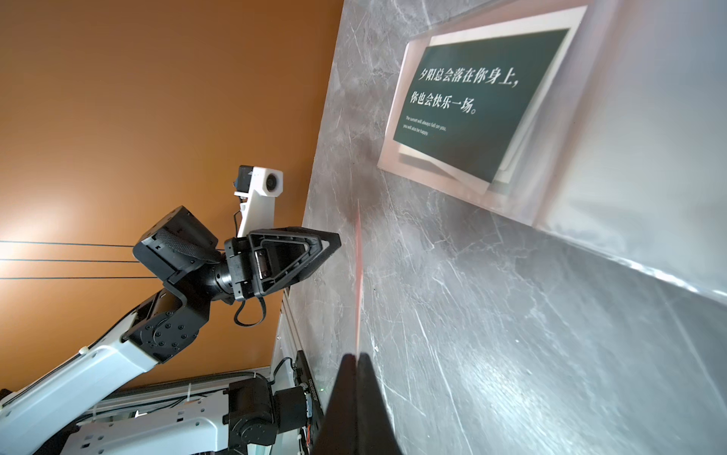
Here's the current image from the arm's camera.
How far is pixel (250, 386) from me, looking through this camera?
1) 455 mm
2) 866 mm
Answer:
1
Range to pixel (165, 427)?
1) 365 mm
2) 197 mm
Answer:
1
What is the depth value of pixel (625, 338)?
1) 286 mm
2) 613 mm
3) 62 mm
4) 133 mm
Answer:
4
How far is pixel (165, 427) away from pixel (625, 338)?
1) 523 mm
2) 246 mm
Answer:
1
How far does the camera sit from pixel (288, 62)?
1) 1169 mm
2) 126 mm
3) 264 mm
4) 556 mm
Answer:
4
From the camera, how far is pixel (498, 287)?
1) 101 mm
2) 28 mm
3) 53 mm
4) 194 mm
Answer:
4
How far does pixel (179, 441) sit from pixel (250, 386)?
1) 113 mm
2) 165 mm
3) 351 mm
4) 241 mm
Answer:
1
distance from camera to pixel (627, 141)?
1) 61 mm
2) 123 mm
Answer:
2
